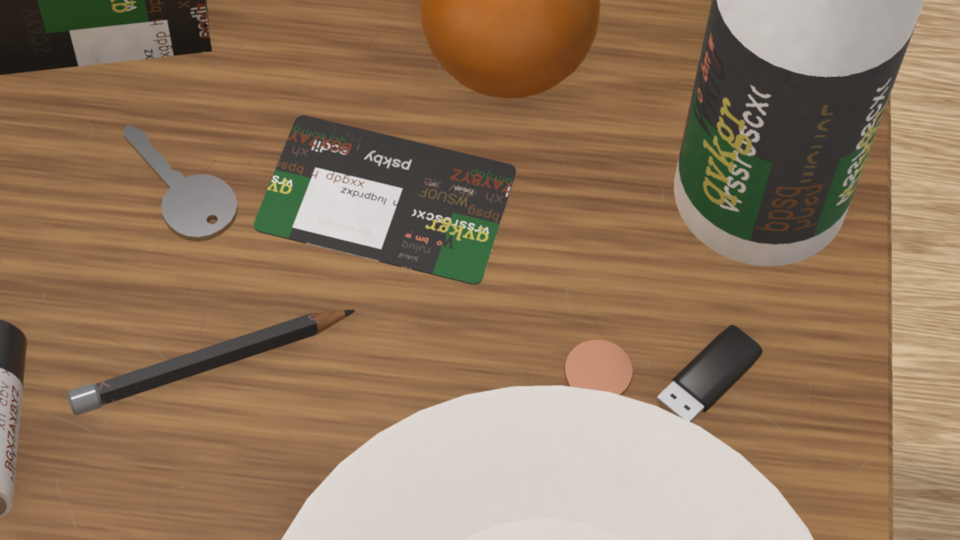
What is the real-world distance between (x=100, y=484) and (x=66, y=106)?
15.8 centimetres

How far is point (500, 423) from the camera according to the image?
0.602 metres

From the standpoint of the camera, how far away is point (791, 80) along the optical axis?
0.567m

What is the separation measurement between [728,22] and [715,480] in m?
0.148

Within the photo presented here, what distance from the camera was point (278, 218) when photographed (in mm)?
662

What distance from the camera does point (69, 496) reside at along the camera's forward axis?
0.604m

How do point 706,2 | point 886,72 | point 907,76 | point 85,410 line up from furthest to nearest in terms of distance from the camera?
point 907,76
point 706,2
point 85,410
point 886,72

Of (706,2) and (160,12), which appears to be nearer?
(160,12)

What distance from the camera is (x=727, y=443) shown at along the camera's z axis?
0.621 metres

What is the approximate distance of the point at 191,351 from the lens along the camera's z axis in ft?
2.078

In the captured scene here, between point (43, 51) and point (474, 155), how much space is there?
167 millimetres

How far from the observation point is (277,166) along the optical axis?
67.4 centimetres

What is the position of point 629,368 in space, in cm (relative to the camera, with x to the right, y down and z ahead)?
(5.2, 3.4, 63.2)

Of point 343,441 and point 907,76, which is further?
point 907,76

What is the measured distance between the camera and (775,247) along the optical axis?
0.647 metres

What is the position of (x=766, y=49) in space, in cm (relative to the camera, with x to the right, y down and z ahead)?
(8.8, -6.8, 56.1)

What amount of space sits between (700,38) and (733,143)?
116 mm
